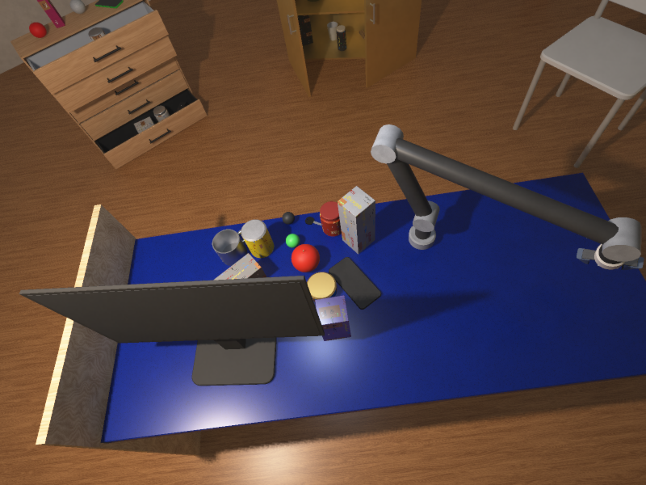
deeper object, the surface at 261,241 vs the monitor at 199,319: surface at 261,241
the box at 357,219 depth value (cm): 99.5
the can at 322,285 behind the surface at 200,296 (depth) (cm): 38.3
